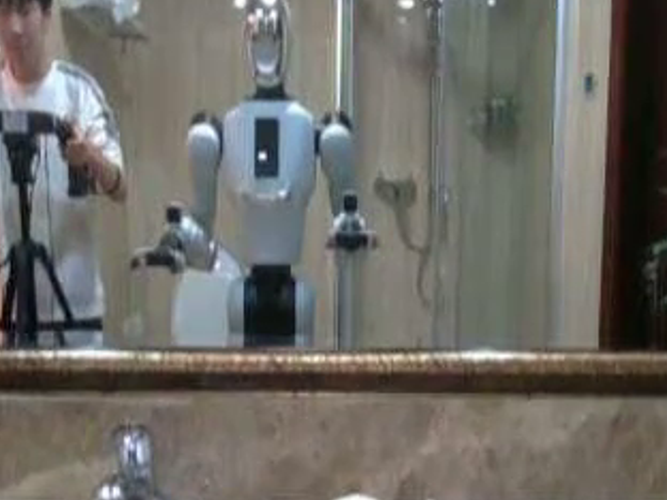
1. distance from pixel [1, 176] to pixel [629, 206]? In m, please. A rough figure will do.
about 1.84 metres
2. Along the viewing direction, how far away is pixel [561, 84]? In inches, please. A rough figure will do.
about 99 inches
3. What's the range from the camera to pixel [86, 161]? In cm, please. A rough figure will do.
about 205 centimetres
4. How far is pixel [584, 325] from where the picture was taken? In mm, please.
about 2253 millimetres
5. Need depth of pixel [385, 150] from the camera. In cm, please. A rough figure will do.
about 336 centimetres
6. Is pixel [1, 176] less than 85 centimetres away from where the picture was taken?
no
